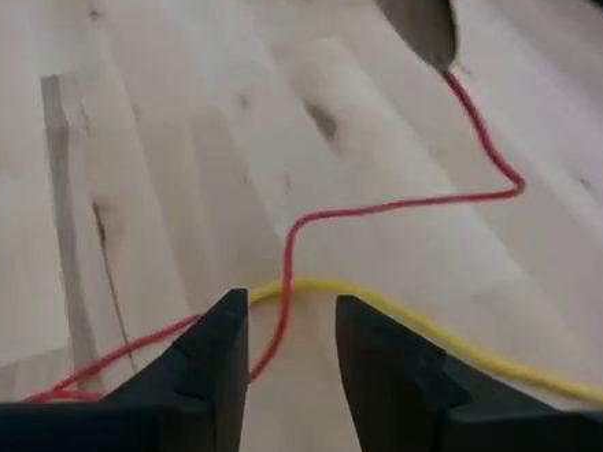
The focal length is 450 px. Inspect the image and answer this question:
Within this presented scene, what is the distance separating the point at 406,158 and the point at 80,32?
0.693 feet

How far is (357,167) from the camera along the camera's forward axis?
21.5 centimetres

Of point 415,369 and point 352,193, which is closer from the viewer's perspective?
point 415,369

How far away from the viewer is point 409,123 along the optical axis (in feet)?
0.775

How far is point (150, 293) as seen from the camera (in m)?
0.166

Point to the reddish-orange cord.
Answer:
(284,282)

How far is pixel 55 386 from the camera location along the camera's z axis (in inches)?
5.57

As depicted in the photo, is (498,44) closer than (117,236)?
No

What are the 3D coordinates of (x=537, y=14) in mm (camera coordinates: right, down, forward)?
(154, -140, 312)

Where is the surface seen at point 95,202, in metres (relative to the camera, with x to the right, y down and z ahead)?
(-0.092, -0.011, 0.189)

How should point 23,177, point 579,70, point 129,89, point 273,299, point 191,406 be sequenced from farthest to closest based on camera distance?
point 579,70 > point 129,89 > point 23,177 > point 273,299 > point 191,406

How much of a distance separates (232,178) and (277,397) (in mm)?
100

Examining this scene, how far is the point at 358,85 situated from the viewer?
0.828 feet

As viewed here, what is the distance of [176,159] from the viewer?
0.682 feet

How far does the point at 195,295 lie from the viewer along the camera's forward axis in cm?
16.7

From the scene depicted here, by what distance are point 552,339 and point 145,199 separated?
0.561ft

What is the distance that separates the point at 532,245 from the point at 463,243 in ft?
0.094

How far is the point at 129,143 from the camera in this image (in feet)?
0.694
